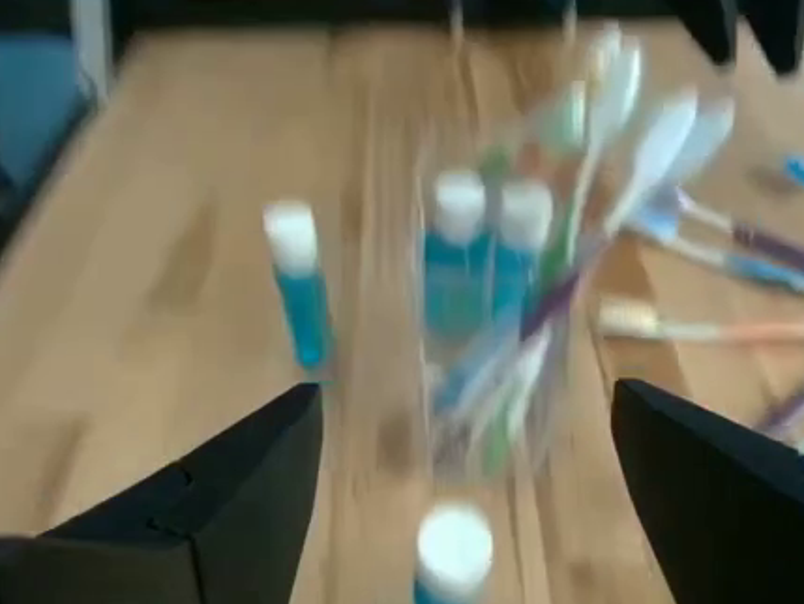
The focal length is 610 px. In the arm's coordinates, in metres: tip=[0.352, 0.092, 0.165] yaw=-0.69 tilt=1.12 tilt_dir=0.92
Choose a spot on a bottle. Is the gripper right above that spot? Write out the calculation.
Bottle: at (452, 559)
Spot straight below the gripper: (478, 569)
Error right in the image ≈ -0.007 m
Error up in the image ≈ 0.002 m
Image right, in the arm's axes = (cos(yaw), sin(yaw)) = (cos(-0.69), sin(-0.69)) = (0.771, -0.637)
Image up, in the arm's axes = (-sin(yaw), cos(yaw)) = (0.637, 0.771)
Move = error right × image right + error up × image up = -0.007 × (0.771, -0.637) + 0.002 × (0.637, 0.771) = (-0.004, 0.006) m
Goal = tip + move = (0.352, 0.092) + (-0.004, 0.006) = (0.348, 0.098) m
Distance to move = √((-0.004)² + 0.006²) = 0.007 m
Lined up (within 0.02 m)? 0.007 < 0.02, so yes
